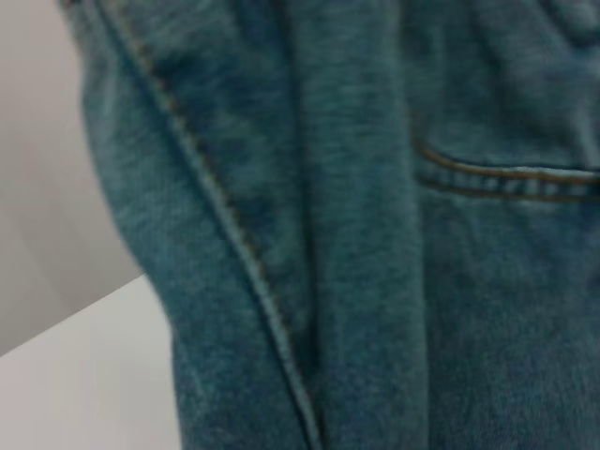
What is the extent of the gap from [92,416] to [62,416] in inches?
1.30

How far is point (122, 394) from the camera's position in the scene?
1.483 ft

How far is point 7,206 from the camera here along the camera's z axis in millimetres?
755

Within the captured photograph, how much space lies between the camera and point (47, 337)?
610 mm

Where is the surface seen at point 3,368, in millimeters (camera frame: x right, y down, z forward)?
(-303, 143, 574)

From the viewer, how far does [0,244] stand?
771mm

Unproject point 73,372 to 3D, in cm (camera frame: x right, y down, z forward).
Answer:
(-21.0, 13.2, 51.7)

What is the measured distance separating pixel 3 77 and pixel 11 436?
436 mm

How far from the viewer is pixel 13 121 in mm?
712

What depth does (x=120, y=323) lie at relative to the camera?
0.575 m

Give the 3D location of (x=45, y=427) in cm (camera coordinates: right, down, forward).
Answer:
(-20.2, 15.6, 44.3)

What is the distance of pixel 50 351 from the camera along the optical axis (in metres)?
0.576

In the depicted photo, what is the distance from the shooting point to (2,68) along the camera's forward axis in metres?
0.679

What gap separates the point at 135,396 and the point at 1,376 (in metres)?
0.202

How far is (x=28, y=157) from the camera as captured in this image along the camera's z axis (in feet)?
2.407
